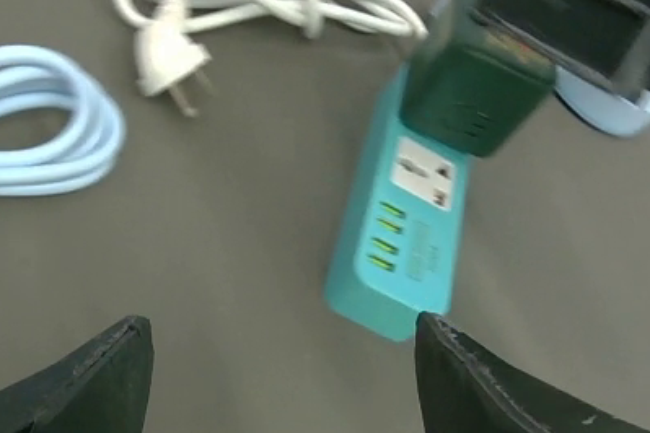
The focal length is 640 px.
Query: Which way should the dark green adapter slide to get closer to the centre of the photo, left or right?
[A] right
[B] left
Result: B
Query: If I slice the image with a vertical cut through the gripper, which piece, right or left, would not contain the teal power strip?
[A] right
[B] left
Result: B
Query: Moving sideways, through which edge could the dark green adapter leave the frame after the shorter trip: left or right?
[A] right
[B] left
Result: A
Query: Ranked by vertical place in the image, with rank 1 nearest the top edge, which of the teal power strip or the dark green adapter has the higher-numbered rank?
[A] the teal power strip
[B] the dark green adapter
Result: A
